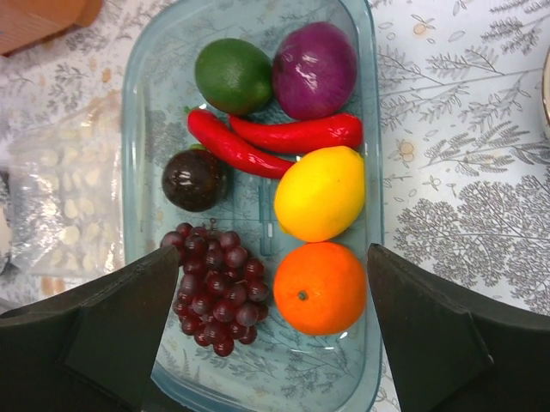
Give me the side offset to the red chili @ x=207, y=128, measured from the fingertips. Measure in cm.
Probably 6.6 cm to the left.
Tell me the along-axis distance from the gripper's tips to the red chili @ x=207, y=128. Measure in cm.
The red chili @ x=207, y=128: 19.2 cm.
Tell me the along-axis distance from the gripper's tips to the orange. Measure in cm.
3.5 cm more.
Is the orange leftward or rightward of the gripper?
From what I can see, right.
